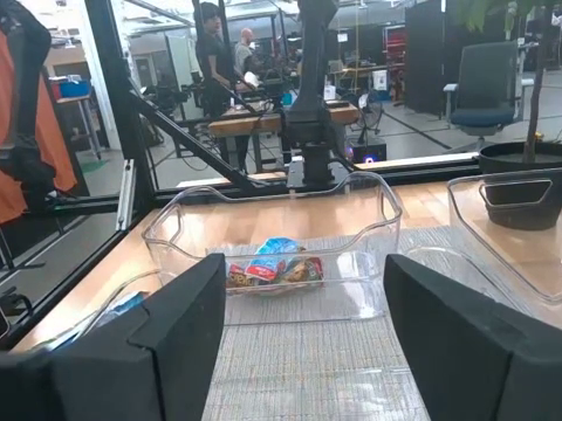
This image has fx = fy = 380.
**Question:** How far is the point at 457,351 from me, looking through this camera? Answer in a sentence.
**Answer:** The estimated depth of the point at 457,351 from the camera is 73 mm.

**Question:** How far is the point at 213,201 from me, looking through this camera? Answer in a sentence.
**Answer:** The estimated depth of the point at 213,201 from the camera is 771 mm.

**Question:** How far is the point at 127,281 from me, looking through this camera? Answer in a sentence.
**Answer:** The estimated depth of the point at 127,281 from the camera is 508 mm.

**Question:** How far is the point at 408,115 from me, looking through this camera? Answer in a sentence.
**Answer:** The estimated depth of the point at 408,115 from the camera is 4180 mm.

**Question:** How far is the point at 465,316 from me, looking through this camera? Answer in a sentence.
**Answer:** The estimated depth of the point at 465,316 from the camera is 70 mm.

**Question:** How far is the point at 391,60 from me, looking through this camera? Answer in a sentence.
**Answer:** The estimated depth of the point at 391,60 from the camera is 3966 mm.

